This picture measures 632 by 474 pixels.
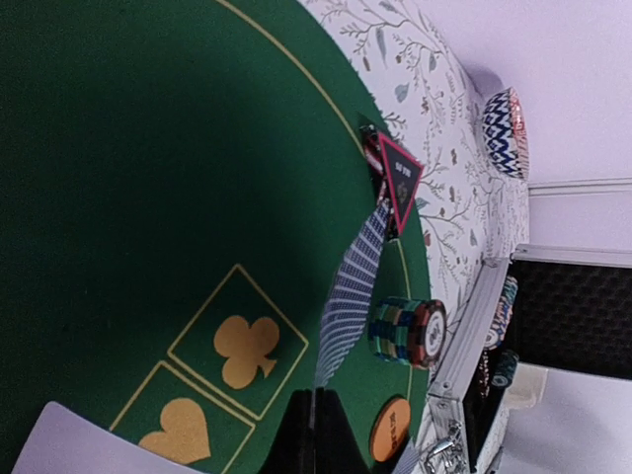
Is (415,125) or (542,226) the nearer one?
(415,125)

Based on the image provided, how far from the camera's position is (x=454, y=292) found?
11.80 inches

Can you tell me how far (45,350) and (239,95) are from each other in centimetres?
11.3

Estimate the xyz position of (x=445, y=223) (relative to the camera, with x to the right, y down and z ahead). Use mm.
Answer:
(116, -8, 280)

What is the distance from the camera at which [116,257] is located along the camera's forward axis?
3.55 inches

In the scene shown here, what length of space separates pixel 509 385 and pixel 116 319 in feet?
1.597

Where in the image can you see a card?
(351, 286)

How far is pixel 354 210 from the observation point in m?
0.177

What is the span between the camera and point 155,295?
99mm

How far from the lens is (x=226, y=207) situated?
0.395ft

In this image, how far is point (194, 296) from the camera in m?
0.110

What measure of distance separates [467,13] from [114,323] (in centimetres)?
37.5

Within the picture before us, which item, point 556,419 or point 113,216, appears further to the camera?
point 556,419

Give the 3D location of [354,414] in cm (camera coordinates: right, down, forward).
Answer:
(2.4, 10.6, 17.6)

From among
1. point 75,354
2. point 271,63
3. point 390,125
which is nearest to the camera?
point 75,354

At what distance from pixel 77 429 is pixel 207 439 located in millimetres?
51

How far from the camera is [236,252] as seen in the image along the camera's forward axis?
0.404 ft

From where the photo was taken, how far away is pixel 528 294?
14.84 inches
